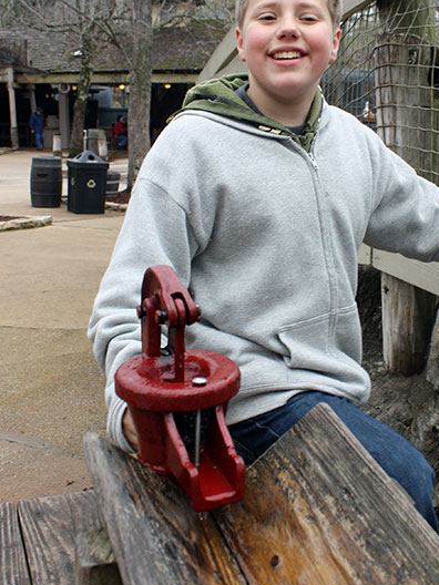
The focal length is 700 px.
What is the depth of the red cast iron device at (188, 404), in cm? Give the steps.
Edges: (147, 269), (230, 503)
Physical span ≈ 39.5 cm
Span in the image = √((230 − 147)² + (503 − 269)²) = 248 px
Depth = focal length × physical span / span in the image = 700 × 39.5 / 248 = 111.5 cm
